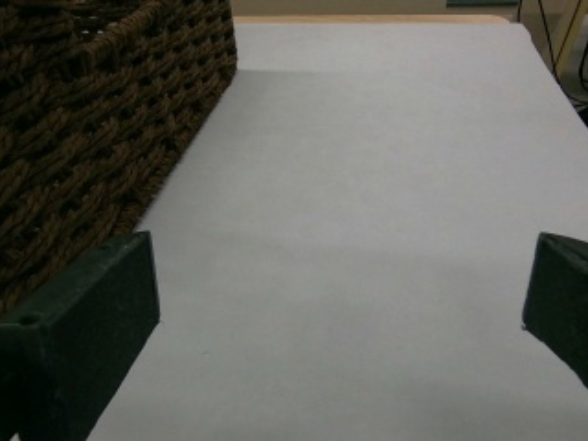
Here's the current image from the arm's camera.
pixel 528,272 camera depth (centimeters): 15.9
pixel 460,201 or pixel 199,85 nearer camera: pixel 460,201
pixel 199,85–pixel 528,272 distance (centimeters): 21.7
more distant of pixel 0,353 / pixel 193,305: pixel 193,305
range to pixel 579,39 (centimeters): 161.6
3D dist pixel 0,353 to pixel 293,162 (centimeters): 18.3
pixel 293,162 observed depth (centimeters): 22.9
